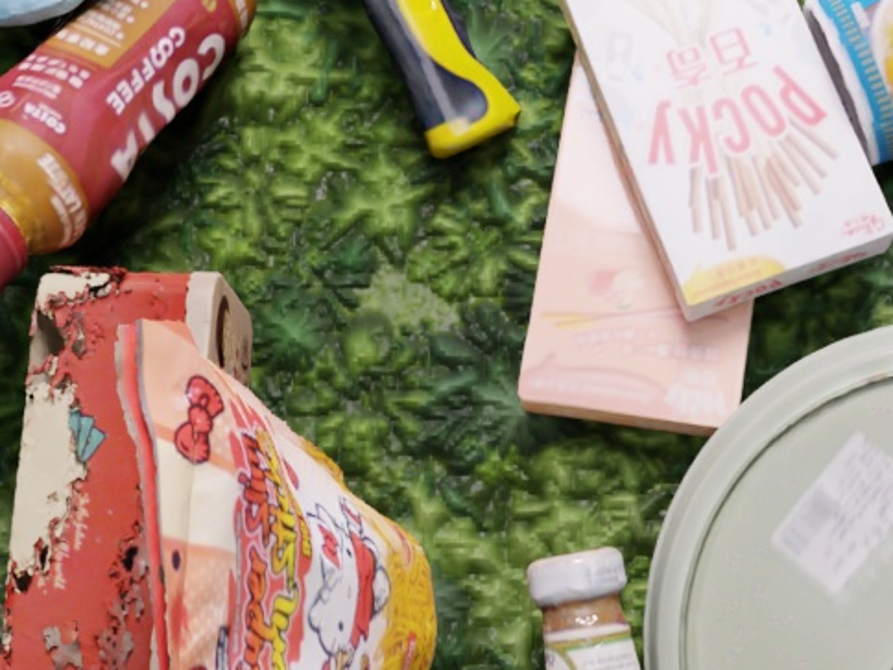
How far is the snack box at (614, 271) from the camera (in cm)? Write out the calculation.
Endpoints: (580, 64), (524, 408)
Physical span ≈ 13.6 cm
Span in the image = √((580 - 524)² + (408 - 64)²) = 349 px
Focal length ≈ 1690 px
Distance = focal length · physical span / span in the image = 1690 · 13.6 / 349 = 65.9 cm
